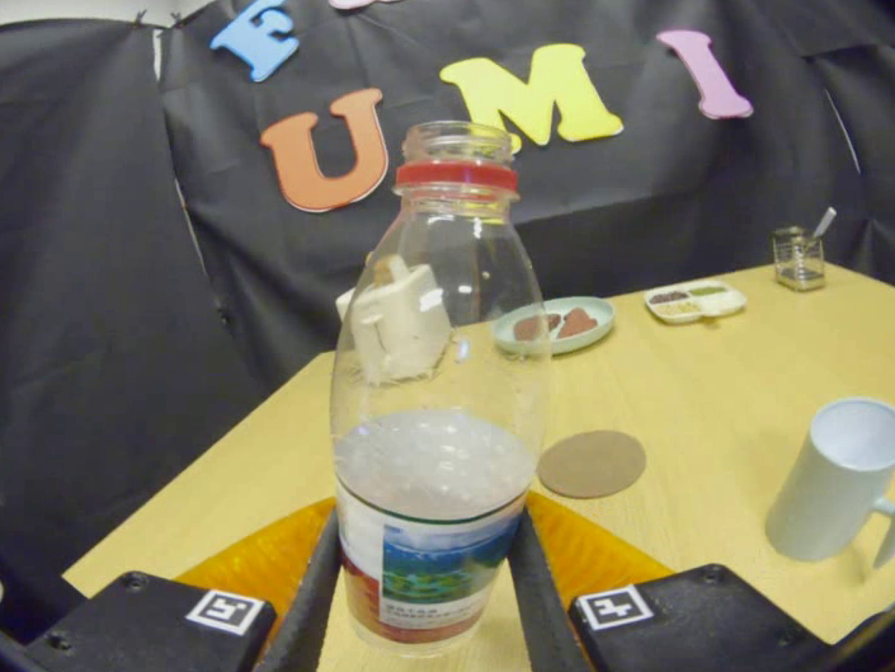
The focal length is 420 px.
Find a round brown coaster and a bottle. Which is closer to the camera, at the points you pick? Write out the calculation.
Round brown coaster: at (593, 464), depth: about 29.1 cm
Bottle: at (441, 375), depth: about 9.1 cm
Compare the depths: 9.1 < 29.1
Answer: bottle
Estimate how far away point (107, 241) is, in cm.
68.7
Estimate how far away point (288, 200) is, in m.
0.810
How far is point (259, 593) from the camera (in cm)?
7.6
